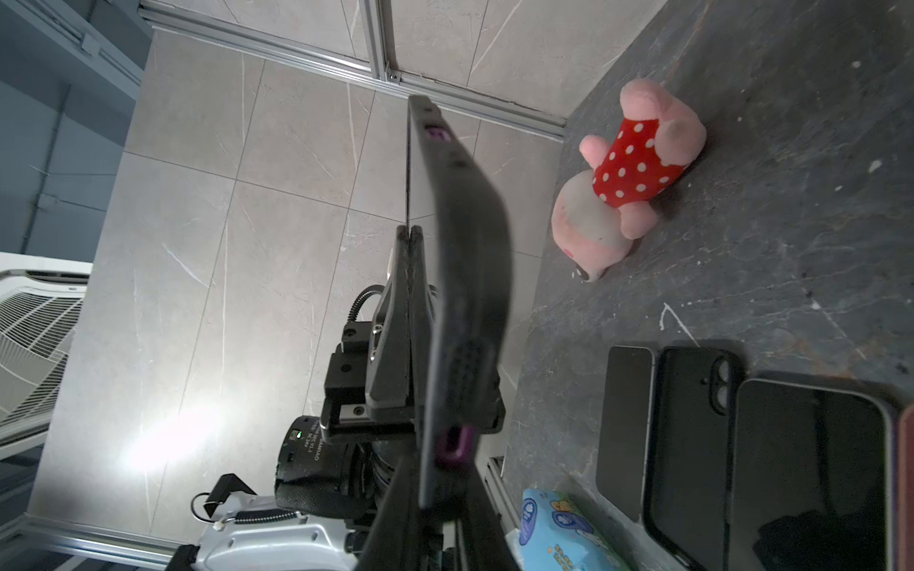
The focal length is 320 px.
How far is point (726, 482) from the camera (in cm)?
22.0
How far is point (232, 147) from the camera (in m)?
0.701
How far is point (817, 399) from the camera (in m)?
0.183
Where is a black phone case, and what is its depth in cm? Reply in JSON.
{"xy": [693, 383], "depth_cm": 26.2}
